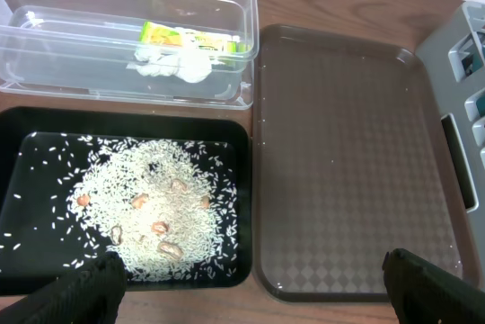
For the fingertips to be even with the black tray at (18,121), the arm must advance 23.7 cm.
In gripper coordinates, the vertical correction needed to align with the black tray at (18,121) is 2.9 cm down.
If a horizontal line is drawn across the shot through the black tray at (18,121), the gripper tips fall below it.
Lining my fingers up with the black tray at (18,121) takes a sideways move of 26.1 cm left.
